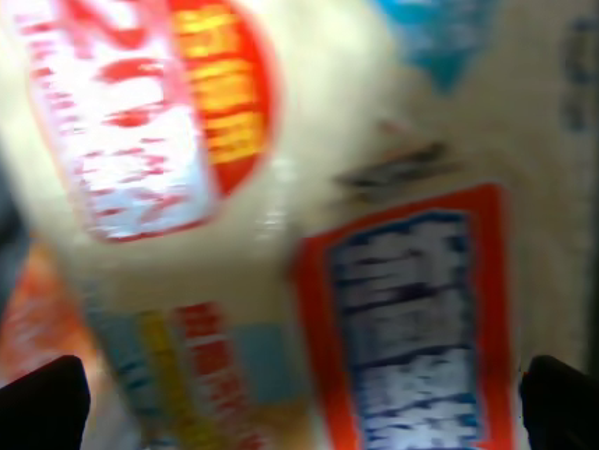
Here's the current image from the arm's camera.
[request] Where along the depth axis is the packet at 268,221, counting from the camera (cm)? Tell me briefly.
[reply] That's 7.7 centimeters.
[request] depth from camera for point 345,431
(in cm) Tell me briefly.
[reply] About 9.6 centimeters from the camera.
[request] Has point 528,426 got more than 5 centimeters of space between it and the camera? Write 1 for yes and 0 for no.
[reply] 1
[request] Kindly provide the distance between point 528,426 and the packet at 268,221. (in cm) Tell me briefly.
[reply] Somewhere around 6.9 centimeters.
